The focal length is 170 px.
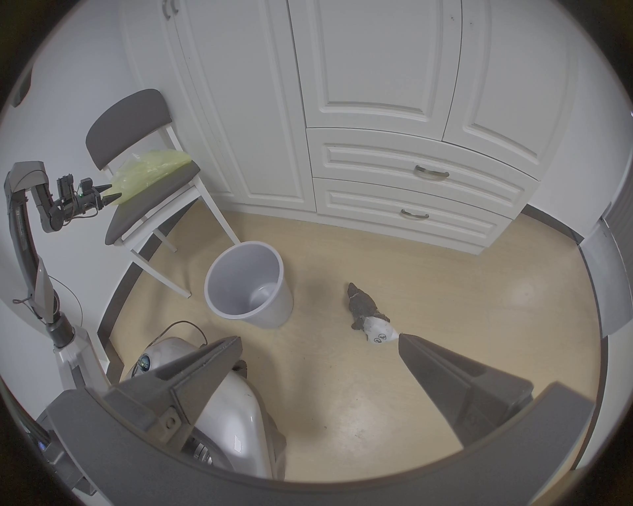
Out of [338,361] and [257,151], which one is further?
[257,151]

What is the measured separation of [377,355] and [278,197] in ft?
2.457

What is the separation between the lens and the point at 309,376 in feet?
1.533

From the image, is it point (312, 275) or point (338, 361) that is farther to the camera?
point (312, 275)

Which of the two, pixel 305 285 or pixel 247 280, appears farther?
pixel 305 285

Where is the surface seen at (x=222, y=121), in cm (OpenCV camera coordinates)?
(-34.8, -49.2, 47.6)

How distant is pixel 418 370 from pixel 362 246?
2.244ft

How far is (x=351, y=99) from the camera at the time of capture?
34.8 cm

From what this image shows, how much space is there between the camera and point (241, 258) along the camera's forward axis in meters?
0.512

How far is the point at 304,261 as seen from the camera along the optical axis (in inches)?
28.13

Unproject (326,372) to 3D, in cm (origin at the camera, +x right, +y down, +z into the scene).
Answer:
(3.2, 37.5, 47.0)

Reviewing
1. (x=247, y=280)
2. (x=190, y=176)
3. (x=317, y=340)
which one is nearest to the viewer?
(x=190, y=176)

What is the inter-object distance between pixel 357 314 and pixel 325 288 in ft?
0.582

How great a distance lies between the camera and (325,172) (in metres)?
0.569

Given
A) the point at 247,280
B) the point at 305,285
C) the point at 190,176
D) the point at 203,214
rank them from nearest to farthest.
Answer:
the point at 190,176 → the point at 247,280 → the point at 305,285 → the point at 203,214

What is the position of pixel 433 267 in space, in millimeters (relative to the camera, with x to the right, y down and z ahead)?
(496, 54, 633)

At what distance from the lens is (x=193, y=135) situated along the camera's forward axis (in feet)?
1.785

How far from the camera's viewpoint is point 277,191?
0.722m

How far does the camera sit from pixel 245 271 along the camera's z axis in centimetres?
55.7

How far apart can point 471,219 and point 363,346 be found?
618mm

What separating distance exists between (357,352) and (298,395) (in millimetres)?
237

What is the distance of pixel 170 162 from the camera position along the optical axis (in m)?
0.396

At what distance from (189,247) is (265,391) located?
83.6 cm
